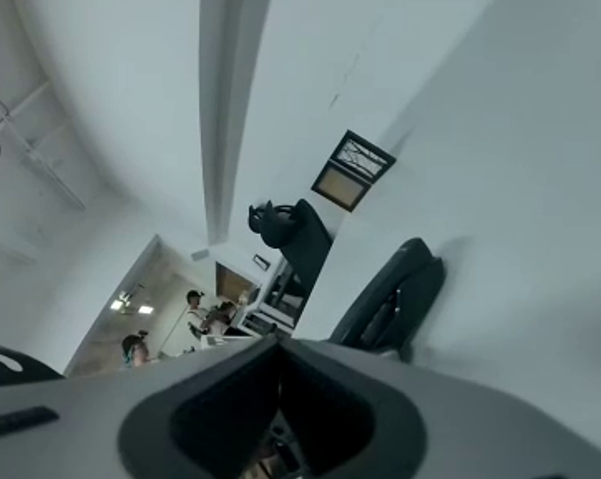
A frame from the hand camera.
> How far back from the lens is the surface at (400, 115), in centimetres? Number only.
75.1
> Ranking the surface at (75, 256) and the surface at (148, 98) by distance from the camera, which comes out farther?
surface at (75, 256)
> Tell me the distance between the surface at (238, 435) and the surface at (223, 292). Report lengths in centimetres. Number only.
433.8
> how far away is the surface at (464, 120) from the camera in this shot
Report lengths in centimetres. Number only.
35.0
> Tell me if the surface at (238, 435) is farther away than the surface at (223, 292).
no
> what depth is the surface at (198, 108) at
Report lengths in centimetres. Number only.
89.2
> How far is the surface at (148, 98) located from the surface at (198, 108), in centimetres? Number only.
32.4
